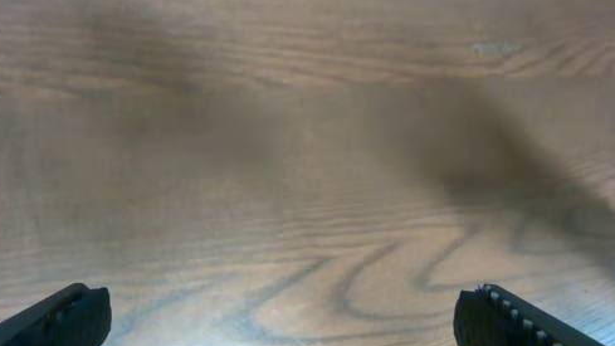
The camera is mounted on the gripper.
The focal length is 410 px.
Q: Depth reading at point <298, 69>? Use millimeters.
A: 437 millimeters.
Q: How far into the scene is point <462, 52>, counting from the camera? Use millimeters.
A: 534 millimeters.
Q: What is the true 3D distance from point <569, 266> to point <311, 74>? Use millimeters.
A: 386 millimeters.
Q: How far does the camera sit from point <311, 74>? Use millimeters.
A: 442 millimeters.
